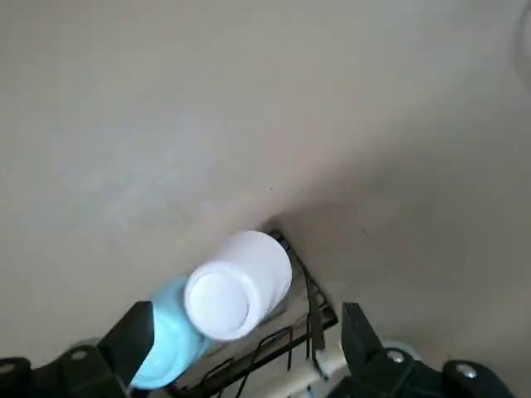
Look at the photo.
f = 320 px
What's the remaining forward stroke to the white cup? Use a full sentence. Along the gripper's pointing direction, the white cup lies ahead of the fingertips by 0.061 m.
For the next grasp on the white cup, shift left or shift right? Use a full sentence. To line up with the white cup, the gripper must shift left.
